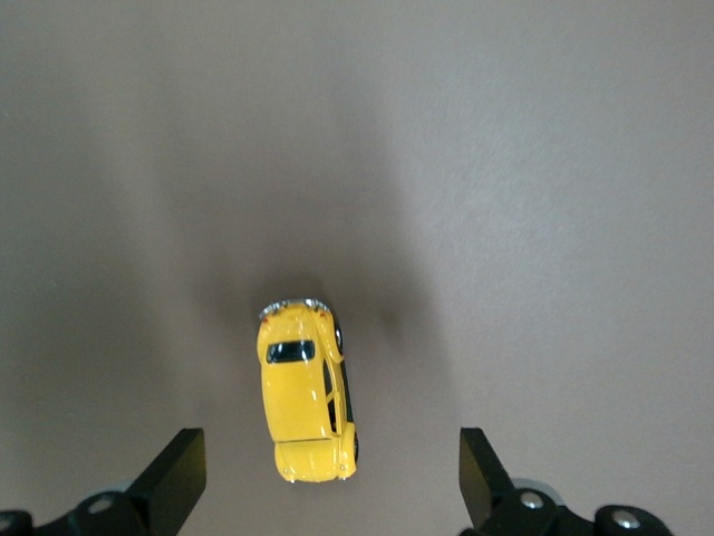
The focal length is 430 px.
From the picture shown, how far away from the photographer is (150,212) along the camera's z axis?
0.254 metres

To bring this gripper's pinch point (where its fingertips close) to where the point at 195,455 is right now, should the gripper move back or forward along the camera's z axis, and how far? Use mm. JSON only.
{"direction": "back", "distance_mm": 21}

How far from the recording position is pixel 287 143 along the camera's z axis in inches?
9.45

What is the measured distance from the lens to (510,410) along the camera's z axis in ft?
0.825

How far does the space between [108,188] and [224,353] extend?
12.0cm

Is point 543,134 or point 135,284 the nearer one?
point 543,134

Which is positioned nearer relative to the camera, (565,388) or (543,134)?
(543,134)

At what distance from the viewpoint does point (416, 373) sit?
0.254 meters

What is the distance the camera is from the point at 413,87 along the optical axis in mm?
229

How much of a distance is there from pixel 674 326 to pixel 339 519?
22.9cm

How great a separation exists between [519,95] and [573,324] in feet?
0.418

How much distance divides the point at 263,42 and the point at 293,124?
0.046 metres

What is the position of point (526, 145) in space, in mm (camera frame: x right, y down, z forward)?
(88, -67, 228)

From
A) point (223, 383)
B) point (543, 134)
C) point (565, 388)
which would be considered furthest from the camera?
point (223, 383)

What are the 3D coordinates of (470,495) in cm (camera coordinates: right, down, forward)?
(3.4, 6.9, 13.3)

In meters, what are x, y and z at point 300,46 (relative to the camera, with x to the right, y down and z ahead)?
(-0.032, -0.122, 0.231)

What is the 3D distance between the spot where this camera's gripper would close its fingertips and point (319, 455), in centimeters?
8.2

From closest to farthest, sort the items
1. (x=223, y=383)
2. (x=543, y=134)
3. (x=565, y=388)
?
(x=543, y=134), (x=565, y=388), (x=223, y=383)

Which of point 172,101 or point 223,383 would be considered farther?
point 223,383

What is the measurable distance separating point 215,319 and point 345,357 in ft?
0.267

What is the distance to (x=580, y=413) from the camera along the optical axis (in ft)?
0.812

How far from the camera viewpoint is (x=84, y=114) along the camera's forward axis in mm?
249

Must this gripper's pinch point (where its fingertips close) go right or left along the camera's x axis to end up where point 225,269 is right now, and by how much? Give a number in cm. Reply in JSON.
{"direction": "left", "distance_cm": 6.9}

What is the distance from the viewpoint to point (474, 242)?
23.8cm

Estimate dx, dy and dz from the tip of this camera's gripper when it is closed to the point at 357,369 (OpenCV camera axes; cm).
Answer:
(0.9, -0.5, 9.3)

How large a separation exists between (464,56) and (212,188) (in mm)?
155

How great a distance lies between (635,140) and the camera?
222mm
